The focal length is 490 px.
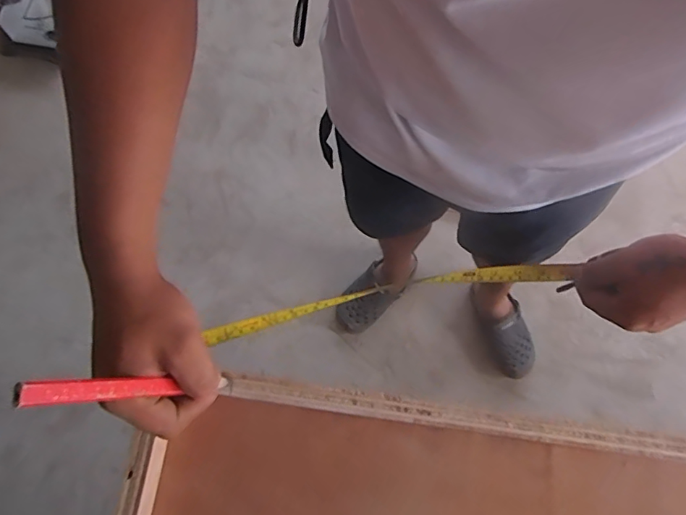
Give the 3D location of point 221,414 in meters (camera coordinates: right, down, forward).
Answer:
(-0.105, 0.136, 0.429)

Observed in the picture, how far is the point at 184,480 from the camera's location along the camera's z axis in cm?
41.9

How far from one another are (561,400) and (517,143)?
1.110 m

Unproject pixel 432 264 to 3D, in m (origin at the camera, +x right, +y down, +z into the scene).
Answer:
(0.235, 0.019, 1.295)

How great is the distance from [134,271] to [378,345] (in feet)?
3.138

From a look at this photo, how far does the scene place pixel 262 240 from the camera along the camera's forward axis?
1.414m

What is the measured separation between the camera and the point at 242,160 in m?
1.477

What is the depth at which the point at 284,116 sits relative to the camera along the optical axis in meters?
1.543

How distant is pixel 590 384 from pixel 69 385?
1.289 m

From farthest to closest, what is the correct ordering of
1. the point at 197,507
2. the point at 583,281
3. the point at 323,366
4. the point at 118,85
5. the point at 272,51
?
the point at 272,51 > the point at 323,366 > the point at 583,281 > the point at 197,507 > the point at 118,85

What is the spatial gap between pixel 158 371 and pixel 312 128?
4.281 feet

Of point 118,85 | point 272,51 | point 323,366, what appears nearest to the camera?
point 118,85

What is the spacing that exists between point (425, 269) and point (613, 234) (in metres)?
0.580

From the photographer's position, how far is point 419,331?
49.56 inches

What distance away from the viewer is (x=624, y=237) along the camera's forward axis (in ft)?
4.623

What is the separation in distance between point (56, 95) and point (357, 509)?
164.6 cm

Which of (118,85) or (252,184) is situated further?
(252,184)

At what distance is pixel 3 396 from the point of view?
52.22 inches

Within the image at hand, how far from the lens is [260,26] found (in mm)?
1620

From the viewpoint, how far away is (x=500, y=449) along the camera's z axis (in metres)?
0.423

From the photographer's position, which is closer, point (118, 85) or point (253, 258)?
point (118, 85)

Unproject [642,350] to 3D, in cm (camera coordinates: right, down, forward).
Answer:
(78.2, 24.4, 128.6)

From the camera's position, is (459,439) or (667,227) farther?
(667,227)
